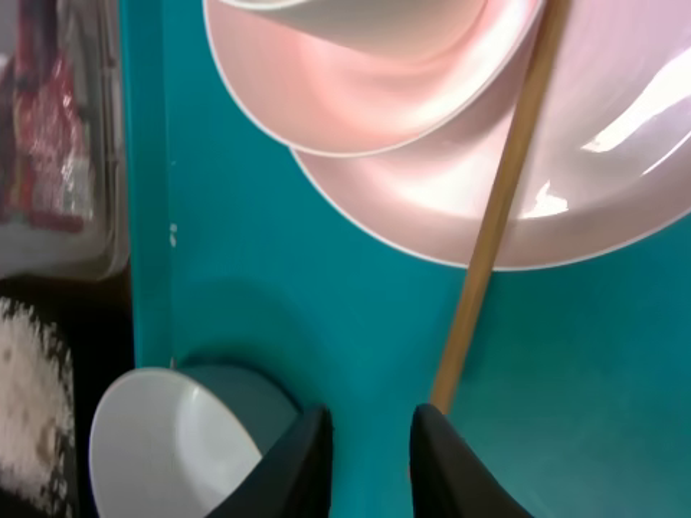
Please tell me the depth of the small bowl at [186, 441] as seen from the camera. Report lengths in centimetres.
26.6 centimetres
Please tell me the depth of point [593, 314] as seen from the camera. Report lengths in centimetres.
16.7 centimetres
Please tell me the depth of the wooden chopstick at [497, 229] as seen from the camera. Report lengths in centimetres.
15.5 centimetres
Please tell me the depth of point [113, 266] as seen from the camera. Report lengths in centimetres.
27.8 centimetres
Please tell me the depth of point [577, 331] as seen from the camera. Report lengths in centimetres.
17.0 centimetres
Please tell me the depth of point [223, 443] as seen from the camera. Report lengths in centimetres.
25.9 centimetres
